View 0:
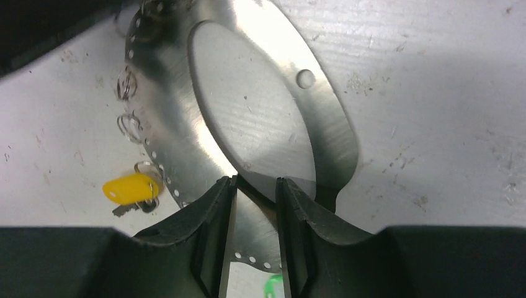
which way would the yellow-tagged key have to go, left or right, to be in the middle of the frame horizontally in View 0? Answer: right
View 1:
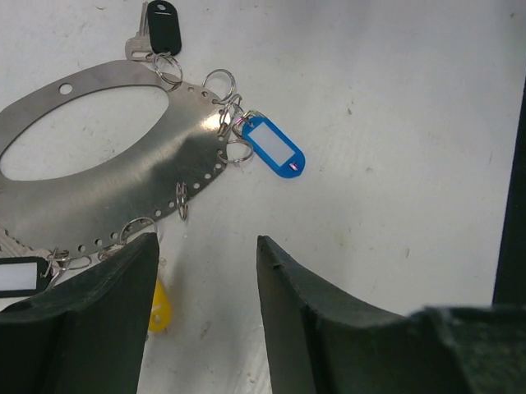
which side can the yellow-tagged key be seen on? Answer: left
